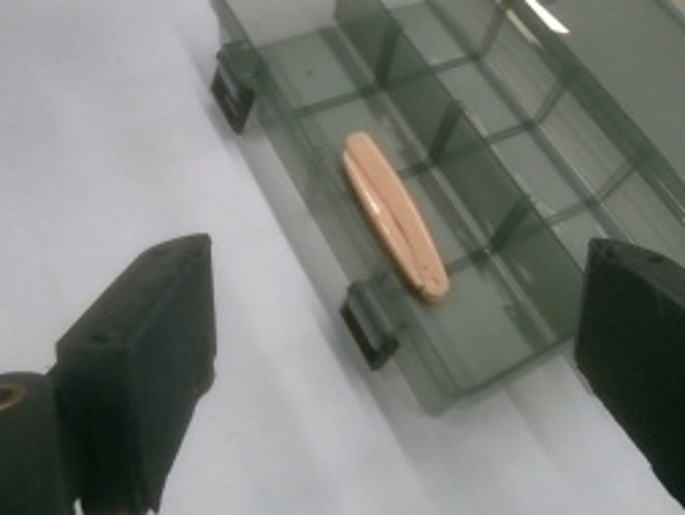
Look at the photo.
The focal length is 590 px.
The camera sees point (x=185, y=323) at a depth of 0.085 meters.
The camera sees point (x=629, y=60) at a depth of 0.306 meters.
The 3D distance between the box latch at pixel (x=366, y=321) and point (x=429, y=296) comes to 0.036 meters.
